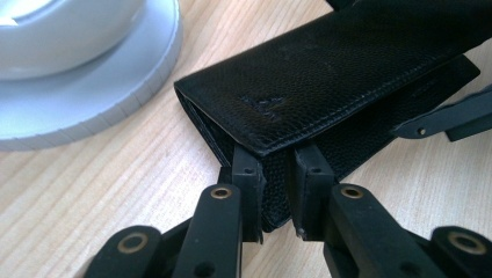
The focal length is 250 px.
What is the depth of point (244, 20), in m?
0.188
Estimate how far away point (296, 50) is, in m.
0.128
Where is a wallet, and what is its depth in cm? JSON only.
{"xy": [323, 87], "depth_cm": 9.6}
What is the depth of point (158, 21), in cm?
16.2
